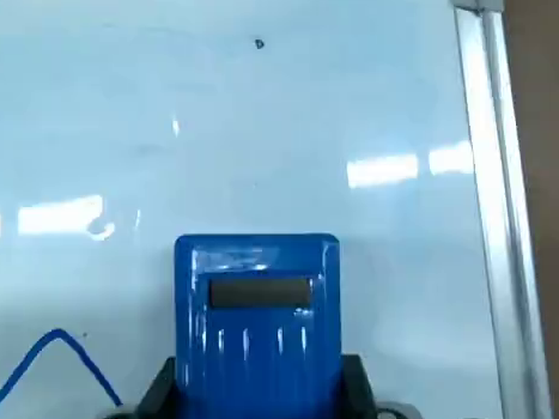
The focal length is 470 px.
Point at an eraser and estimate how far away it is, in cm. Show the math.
Pixel: (256, 339)
Edge pixels: (175, 363), (342, 363)
Size in the image = 342 - 175 = 167 px
Real size ~ 4.7 cm
Distance from the camera = focal length * real size / size in the image = 470 * 4.7 / 167 = 13.2 cm
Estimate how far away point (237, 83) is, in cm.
17.5
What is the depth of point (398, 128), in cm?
17.2
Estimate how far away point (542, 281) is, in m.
0.179
